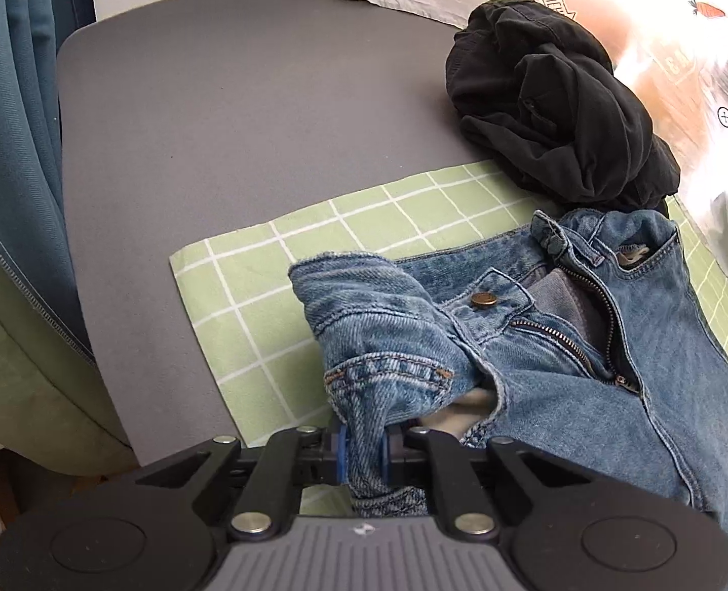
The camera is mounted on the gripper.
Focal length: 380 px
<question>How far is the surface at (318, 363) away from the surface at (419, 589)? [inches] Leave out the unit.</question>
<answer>6.5</answer>
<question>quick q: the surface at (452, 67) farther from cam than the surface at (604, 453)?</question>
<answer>yes</answer>
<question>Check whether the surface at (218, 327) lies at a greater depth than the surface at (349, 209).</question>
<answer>no</answer>
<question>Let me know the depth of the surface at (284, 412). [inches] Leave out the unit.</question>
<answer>7.4</answer>
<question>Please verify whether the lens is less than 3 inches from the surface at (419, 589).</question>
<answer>yes</answer>
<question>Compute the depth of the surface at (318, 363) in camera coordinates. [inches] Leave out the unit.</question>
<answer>8.0</answer>
